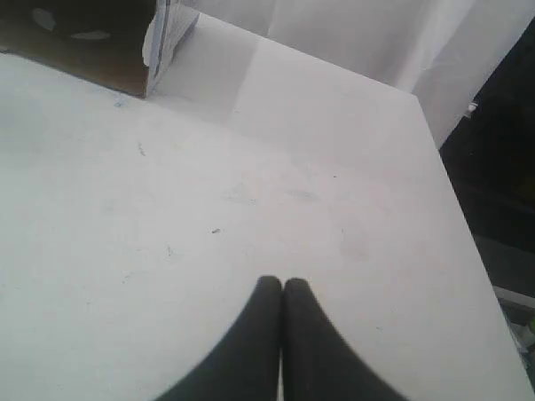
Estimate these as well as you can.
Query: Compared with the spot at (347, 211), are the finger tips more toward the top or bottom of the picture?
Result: Bottom
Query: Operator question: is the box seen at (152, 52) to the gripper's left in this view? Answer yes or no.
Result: Yes
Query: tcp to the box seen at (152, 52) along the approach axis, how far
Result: 32.5 cm
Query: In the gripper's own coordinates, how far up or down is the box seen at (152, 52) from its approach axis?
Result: Up 5.3 cm
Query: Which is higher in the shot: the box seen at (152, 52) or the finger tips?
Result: The box seen at (152, 52)
